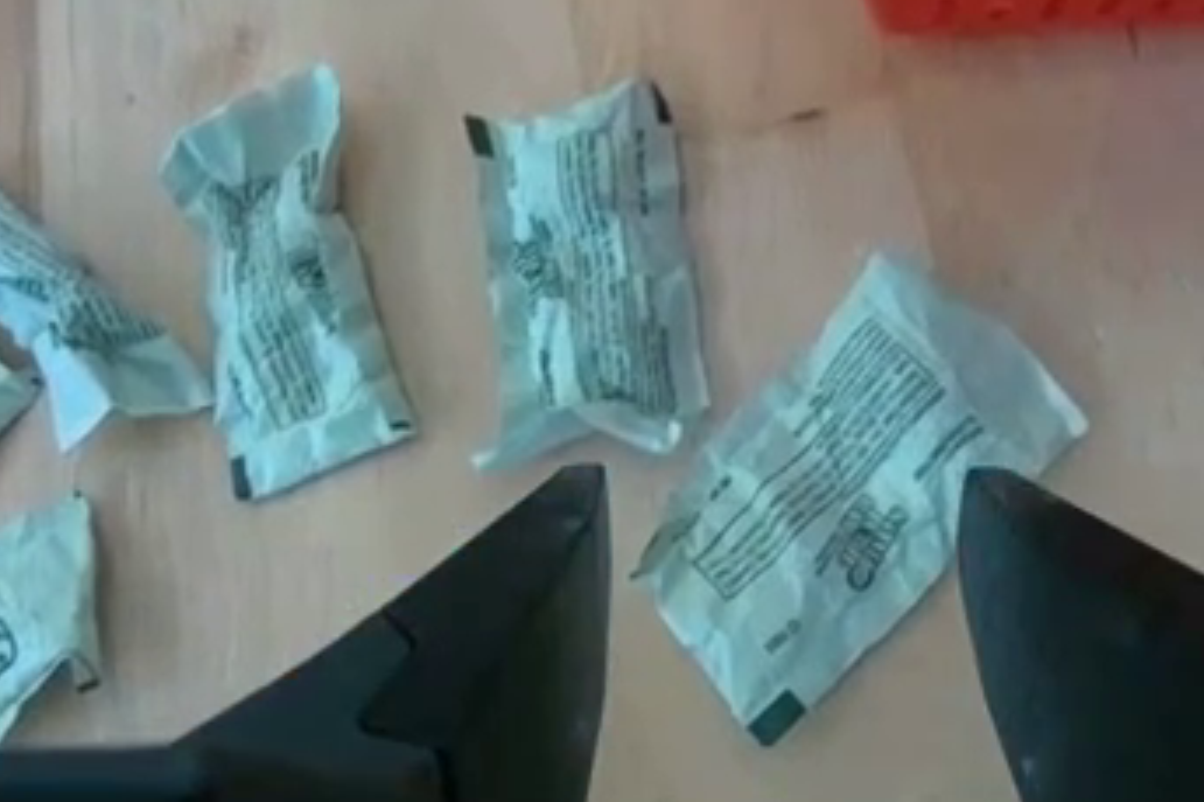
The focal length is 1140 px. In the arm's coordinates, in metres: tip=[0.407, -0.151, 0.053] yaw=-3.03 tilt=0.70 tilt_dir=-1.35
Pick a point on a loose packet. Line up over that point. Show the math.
Loose packet: pixel (848, 481)
Spot straight below the gripper: (794, 569)
Error right in the picture ~ 0.007 m
Error up in the picture ~ 0.011 m
Picture right, in the arm's axes = (cos(yaw), sin(yaw)) = (cos(-3.03), sin(-3.03)) = (-0.994, -0.111)
Picture up, in the arm's axes = (-sin(yaw), cos(yaw)) = (0.111, -0.994)
Move = error right * picture right + error up * picture up = 0.007 * (-0.994, -0.111) + 0.011 * (0.111, -0.994) = (-0.006, -0.012) m
Goal = tip + move = (0.407, -0.151) + (-0.006, -0.012) = (0.401, -0.163) m
Length of the move = sqrt((-0.006)**2 + (-0.012)**2) = 0.013 m
Lined up before moving (within 0.02 m)? 0.013 < 0.02, so yes
